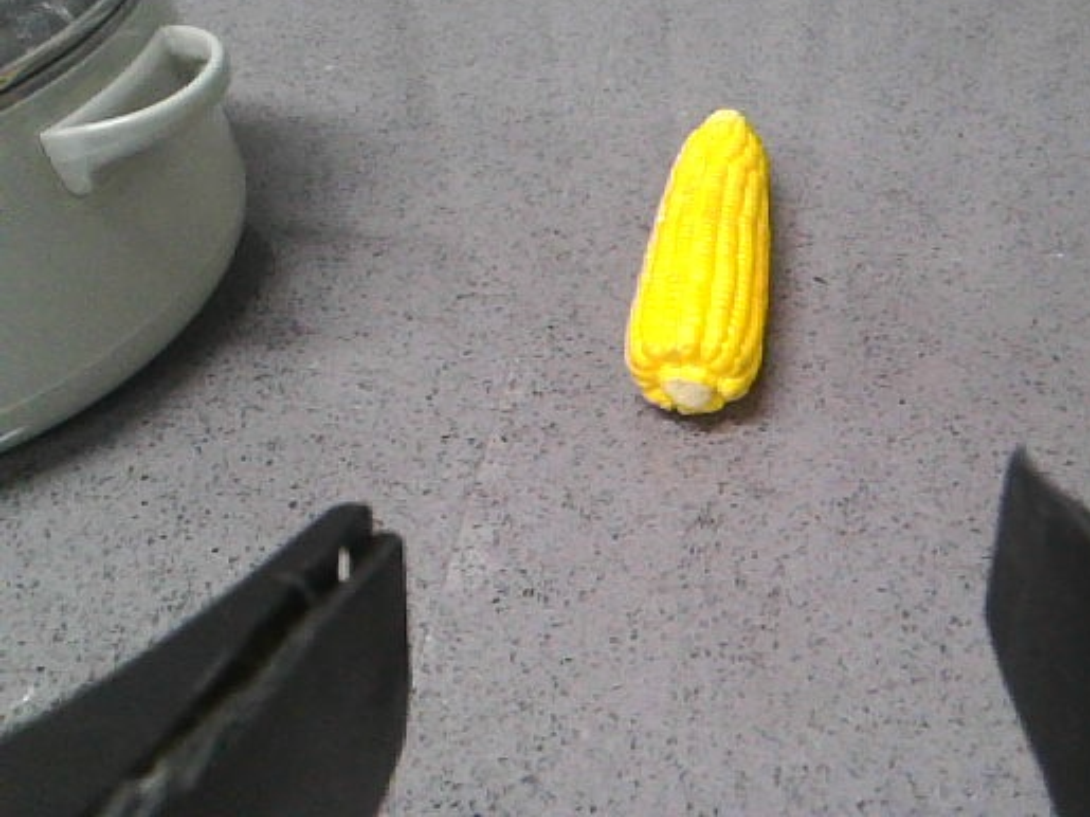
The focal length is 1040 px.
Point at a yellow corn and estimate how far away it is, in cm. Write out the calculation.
Position in the image: (699, 310)
Opposite edges: (647, 255), (769, 269)
Apparent size = sqrt((769 - 647)^2 + (269 - 255)^2) = 123 px
Physical size ≈ 4.8 cm
Depth = focal length * physical size / apparent size = 1040 * 4.8 / 123 = 40.6 cm
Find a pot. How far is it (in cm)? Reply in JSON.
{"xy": [119, 159], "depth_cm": 33.9}
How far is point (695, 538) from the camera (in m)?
0.356
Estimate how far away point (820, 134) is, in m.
0.536
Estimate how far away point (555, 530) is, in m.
0.360
